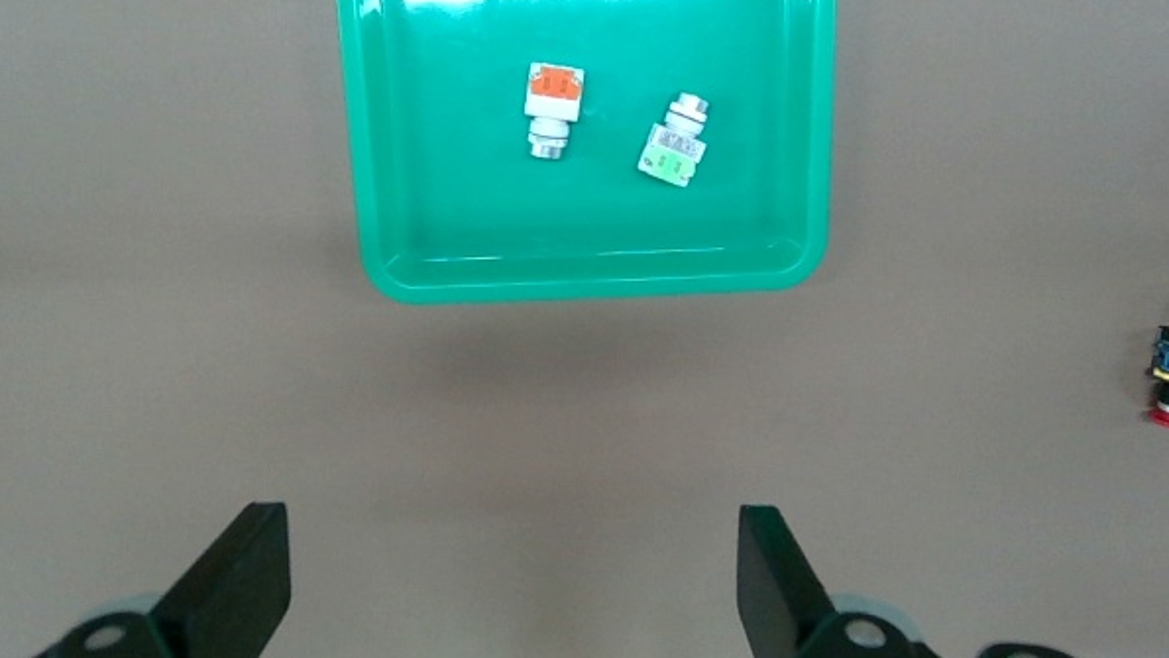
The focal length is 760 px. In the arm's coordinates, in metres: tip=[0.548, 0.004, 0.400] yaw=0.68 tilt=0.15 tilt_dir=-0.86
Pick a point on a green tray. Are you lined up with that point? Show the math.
Green tray: pixel (708, 0)
Going straight down, the gripper lands at: (546, 187)
Error right in the image ≈ 0.117 m
Error up in the image ≈ 0.130 m
Image right, in the arm's axes = (cos(yaw), sin(yaw)) = (cos(0.68), sin(0.68)) = (0.778, 0.629)
Image up, in the arm's axes = (-sin(yaw), cos(yaw)) = (-0.629, 0.778)
Move = error right · image right + error up · image up = 0.117 · (0.778, 0.629) + 0.130 · (-0.629, 0.778) = (0.009, 0.175) m
New position = tip + move = (0.548, 0.004) + (0.009, 0.175) = (0.557, 0.179) m
Distance to move = √(0.009² + 0.175²) = 0.175 m
Lined up (within 0.02 m)? 0.175 ≥ 0.02, so no
